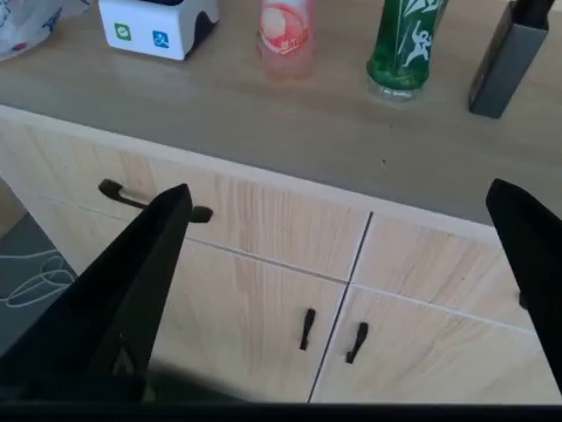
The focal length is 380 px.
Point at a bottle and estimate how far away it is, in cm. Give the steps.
Location: (287, 34)
Edges: (258, 39), (314, 39)
Size in the image = 314 - 258 = 56 px
Physical size: about 5.8 cm
Depth = focal length * physical size / size in the image = 380 * 5.8 / 56 = 39.4 cm
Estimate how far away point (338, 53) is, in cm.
46.7
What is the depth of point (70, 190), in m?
0.410
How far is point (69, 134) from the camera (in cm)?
35.6
